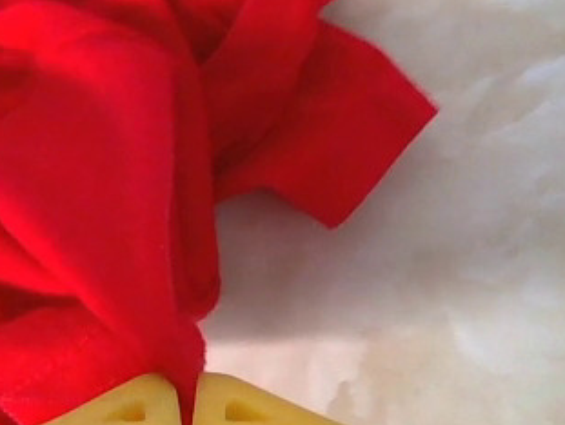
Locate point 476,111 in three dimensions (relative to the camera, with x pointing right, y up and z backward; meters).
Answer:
(0.064, 0.034, -0.250)

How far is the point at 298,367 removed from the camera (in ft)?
0.80

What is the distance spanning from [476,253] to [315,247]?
0.169ft

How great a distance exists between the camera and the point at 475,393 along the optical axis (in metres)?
0.23

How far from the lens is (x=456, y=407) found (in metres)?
0.23

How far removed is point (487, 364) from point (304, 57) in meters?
0.11

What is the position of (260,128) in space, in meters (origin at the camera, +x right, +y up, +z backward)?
(-0.008, 0.029, -0.241)

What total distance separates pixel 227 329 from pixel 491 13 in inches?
5.63

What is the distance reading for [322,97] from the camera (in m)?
0.24

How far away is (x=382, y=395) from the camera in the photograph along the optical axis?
0.777 feet

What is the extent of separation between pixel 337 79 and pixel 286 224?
5.3cm

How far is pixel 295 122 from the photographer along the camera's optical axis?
0.24 meters

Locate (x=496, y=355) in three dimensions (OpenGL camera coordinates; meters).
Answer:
(0.064, -0.043, -0.233)

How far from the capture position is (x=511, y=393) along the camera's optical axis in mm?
230

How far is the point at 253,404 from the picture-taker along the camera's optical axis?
0.275 feet

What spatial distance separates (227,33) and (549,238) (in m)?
0.13

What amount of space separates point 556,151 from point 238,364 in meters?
0.12

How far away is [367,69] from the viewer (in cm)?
24.5
